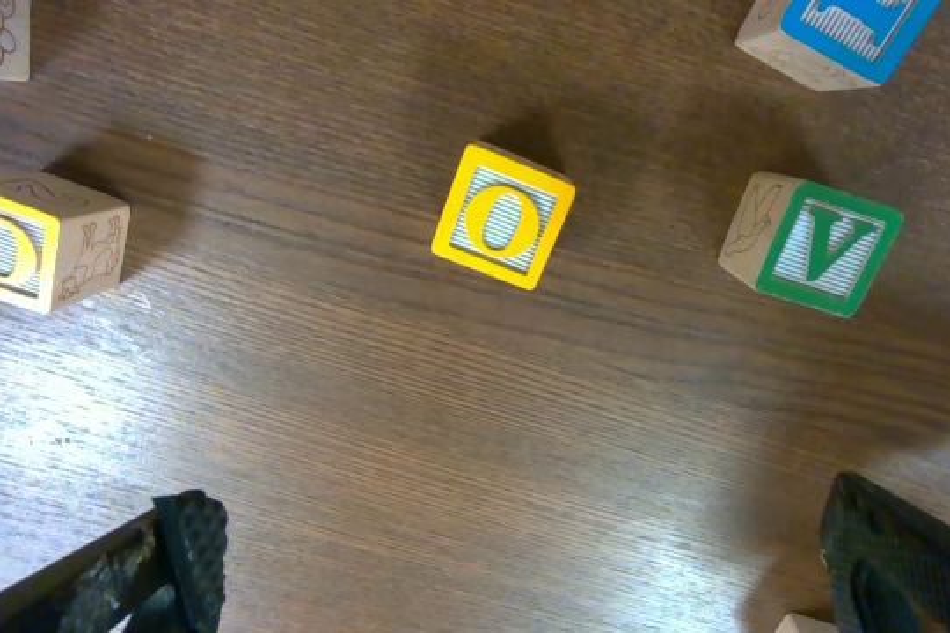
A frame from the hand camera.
left/right distance from the fingertips to the block near x=511, y=199
Give it in m.
=> 0.002 metres to the right
